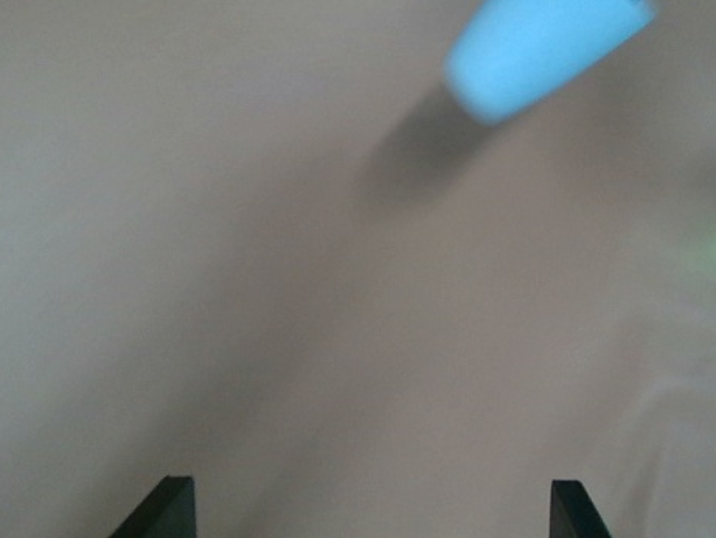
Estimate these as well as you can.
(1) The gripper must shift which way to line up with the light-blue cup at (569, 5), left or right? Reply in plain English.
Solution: To center on the light-blue cup at (569, 5), the arm must translate right.
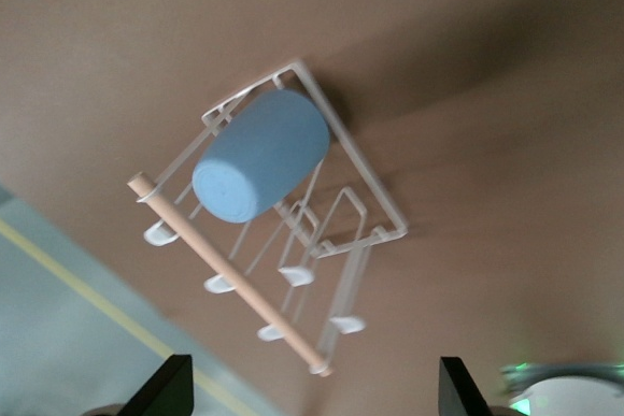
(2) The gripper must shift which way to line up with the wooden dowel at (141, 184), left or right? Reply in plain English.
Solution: To center on the wooden dowel at (141, 184), the arm must translate left.
